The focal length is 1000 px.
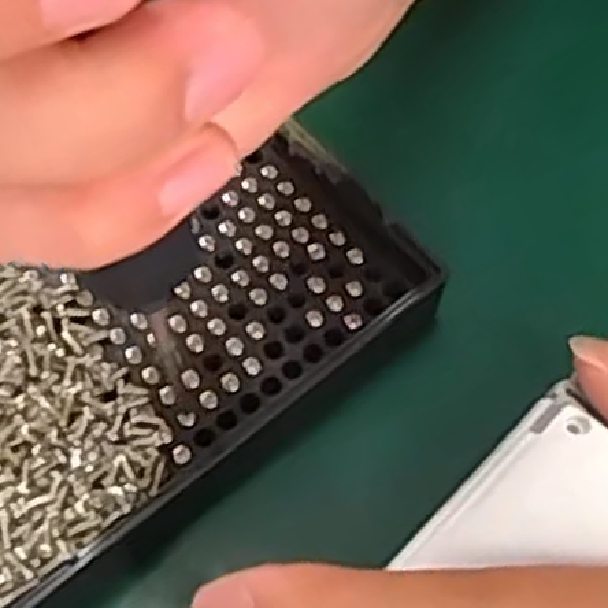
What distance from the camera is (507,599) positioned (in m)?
0.16

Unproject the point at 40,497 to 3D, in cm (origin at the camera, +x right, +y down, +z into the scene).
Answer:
(-5.1, 3.7, 19.0)

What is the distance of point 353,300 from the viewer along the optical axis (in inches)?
8.87

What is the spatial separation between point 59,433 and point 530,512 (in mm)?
92

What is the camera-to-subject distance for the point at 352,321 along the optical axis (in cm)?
22.3

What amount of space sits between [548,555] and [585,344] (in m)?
0.04

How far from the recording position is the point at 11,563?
182 millimetres

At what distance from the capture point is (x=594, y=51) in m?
0.28

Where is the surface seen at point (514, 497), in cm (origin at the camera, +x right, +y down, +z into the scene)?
(3.9, 3.6, 19.0)

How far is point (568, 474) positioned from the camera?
7.56 inches

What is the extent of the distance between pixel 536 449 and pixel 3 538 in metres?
0.10

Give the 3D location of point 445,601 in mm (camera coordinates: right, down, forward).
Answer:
(22, 47, 161)

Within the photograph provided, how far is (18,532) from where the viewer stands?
0.608 feet

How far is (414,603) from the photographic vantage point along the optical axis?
16.1 centimetres

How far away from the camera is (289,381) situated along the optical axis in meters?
0.21
